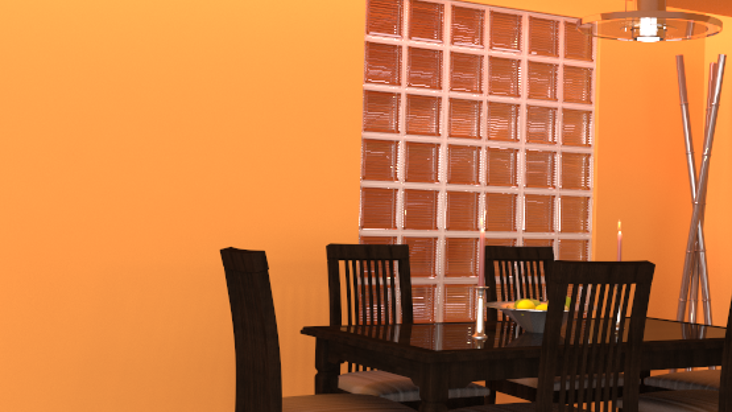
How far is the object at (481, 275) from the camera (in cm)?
310.0
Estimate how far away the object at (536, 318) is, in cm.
330.8
